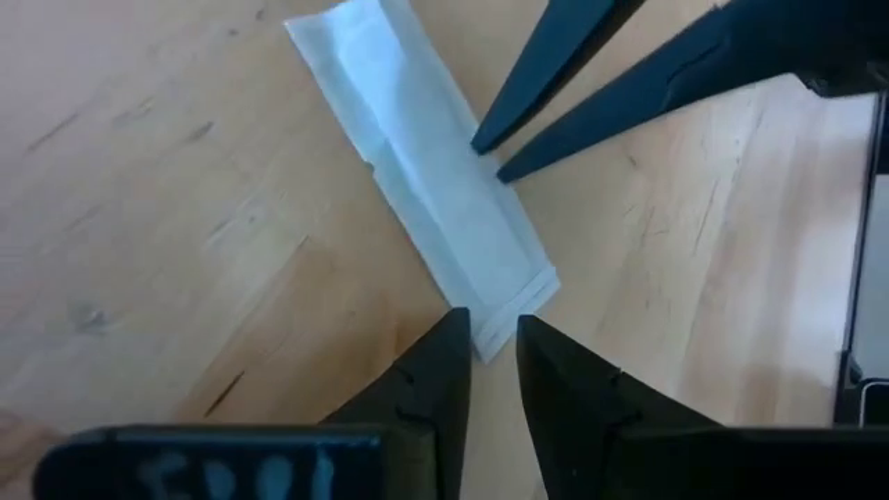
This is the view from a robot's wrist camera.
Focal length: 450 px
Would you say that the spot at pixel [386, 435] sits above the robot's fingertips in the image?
no

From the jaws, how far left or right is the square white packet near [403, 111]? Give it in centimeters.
left by 2.1

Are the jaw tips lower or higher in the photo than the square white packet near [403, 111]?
lower

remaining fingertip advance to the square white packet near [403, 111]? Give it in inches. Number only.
0.6

